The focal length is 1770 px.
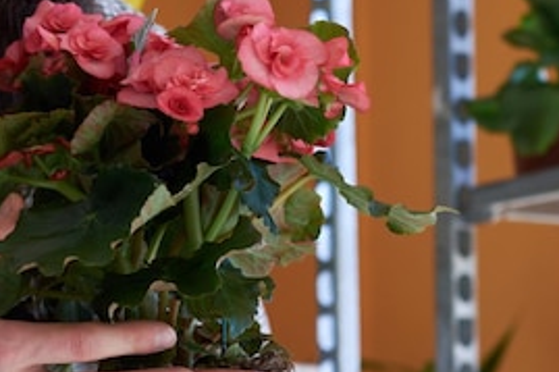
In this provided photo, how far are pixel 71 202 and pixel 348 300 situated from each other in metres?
1.01

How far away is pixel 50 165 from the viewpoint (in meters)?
1.19

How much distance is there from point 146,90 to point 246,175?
0.30ft

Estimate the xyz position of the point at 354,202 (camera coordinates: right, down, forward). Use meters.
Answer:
(0.05, 0.01, 1.24)

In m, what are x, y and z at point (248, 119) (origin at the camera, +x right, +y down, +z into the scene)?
(-0.02, -0.05, 1.24)

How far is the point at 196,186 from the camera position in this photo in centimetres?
119

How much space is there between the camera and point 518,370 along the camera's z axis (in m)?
4.17

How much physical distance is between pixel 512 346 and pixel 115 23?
3.05 meters

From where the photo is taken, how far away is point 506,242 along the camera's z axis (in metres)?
4.27

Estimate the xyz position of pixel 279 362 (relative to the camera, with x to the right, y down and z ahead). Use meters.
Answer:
(0.00, 0.13, 1.30)

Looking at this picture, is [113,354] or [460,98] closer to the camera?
[113,354]

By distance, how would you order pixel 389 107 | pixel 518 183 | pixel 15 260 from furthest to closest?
pixel 389 107
pixel 518 183
pixel 15 260

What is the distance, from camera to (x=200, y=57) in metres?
1.21

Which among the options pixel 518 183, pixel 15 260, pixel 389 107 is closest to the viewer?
pixel 15 260

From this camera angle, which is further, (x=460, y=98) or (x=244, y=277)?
(x=460, y=98)

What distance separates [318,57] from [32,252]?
0.24m

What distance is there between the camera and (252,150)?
1.22 m

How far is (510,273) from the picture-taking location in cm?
424

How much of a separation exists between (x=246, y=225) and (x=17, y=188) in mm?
161

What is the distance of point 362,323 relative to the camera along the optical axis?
186 inches

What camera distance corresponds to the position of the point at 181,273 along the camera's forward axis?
1.21 m

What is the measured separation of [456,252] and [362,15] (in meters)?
2.74

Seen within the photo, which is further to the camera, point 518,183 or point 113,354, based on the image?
point 518,183
